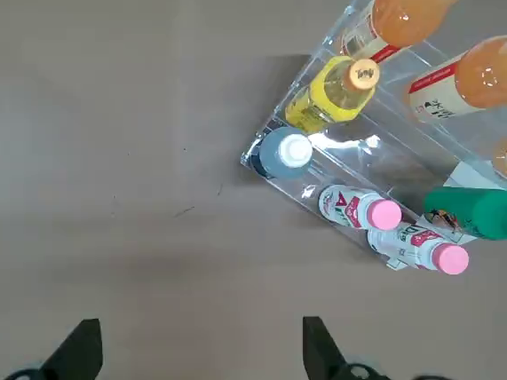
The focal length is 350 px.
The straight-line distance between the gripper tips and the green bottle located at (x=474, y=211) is 43 centimetres.
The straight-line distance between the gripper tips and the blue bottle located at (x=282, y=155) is 28 centimetres.
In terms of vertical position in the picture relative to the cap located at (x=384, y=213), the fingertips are further down.
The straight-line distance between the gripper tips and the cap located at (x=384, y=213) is 35 centimetres.
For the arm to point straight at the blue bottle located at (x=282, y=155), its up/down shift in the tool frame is 8 centimetres up.
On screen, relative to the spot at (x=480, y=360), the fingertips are higher.
